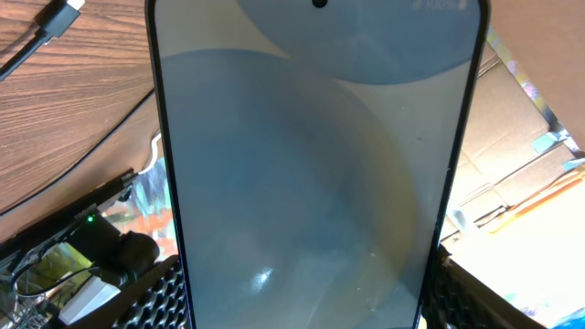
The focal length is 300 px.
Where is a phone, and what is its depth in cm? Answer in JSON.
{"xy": [315, 88], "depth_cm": 7.3}
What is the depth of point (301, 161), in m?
0.079
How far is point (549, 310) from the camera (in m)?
1.056
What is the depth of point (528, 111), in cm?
84.8
